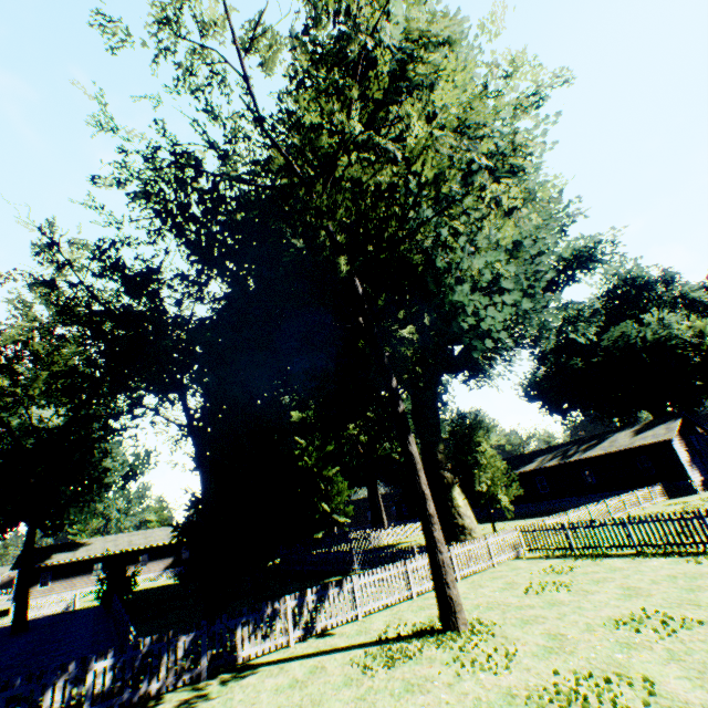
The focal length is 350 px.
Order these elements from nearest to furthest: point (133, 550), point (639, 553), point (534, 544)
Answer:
point (639, 553) → point (534, 544) → point (133, 550)

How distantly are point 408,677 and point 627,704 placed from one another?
3901 mm

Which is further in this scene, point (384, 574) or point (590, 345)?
point (590, 345)

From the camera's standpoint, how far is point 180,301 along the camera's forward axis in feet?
58.6

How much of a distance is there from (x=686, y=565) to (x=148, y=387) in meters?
24.5

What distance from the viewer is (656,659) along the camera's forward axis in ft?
20.5

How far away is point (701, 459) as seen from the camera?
1266 inches

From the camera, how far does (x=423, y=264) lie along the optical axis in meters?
16.3

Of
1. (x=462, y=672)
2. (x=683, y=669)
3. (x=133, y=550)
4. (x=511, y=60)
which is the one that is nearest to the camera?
(x=683, y=669)

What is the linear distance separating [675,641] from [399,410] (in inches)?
301

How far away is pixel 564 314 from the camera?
1411 inches

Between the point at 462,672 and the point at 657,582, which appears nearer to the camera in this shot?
the point at 462,672

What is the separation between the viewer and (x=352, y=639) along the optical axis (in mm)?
10219

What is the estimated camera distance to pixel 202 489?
17359mm

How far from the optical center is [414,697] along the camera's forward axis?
654 cm

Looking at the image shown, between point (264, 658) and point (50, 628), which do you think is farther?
point (50, 628)

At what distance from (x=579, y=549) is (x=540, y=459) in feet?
88.6

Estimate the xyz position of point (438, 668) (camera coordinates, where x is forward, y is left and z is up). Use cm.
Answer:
(746, -178, -664)

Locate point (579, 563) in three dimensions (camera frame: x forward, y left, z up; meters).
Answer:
(13.88, -8.83, -8.22)

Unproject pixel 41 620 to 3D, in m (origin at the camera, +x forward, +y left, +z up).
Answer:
(29.05, 25.64, -21.83)

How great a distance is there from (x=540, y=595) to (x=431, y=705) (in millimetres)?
6601

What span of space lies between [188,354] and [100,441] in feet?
103

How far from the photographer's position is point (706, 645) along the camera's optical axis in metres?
6.39
